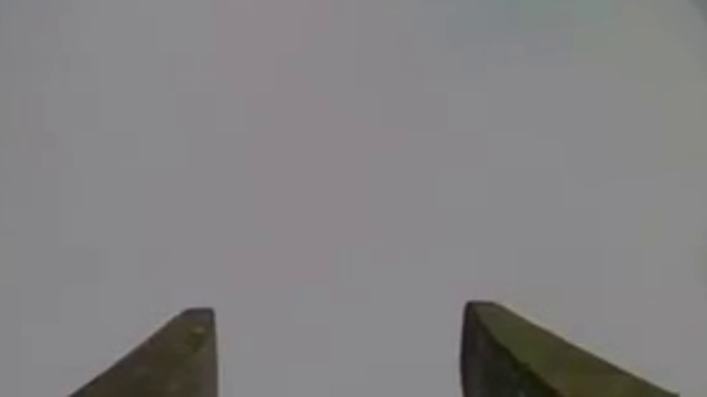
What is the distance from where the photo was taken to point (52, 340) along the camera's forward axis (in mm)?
254

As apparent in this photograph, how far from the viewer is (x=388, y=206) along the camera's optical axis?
0.310 m

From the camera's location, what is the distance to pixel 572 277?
0.312 meters

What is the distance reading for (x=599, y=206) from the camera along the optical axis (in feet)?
1.088

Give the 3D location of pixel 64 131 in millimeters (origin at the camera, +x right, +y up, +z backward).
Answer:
(-112, 26, -295)

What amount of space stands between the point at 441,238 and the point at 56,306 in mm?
145

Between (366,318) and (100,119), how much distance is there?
0.129 metres

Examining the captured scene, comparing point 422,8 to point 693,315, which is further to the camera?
point 422,8

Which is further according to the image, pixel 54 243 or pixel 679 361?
pixel 679 361

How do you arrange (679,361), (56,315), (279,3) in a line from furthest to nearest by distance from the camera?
(279,3) → (679,361) → (56,315)

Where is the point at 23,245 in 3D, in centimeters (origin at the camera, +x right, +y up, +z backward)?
(-11.8, -1.7, -26.8)

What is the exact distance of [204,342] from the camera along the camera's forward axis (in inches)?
3.63

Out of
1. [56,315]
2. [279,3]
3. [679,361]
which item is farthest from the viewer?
[279,3]

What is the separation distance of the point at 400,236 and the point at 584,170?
8.8cm

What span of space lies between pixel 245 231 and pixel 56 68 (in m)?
0.105

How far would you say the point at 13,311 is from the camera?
0.256 meters

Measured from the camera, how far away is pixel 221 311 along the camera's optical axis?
0.273m

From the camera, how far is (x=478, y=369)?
0.101 m

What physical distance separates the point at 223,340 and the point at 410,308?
0.069 m

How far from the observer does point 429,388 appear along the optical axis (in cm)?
27.6

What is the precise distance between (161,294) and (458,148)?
137 mm

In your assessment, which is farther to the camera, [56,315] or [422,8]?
[422,8]

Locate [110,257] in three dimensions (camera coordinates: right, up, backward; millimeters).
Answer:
(-87, -21, -273)
